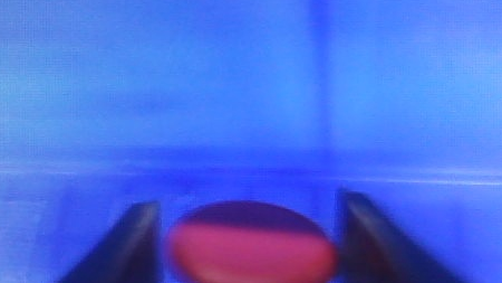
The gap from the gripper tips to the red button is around 1.4 cm.
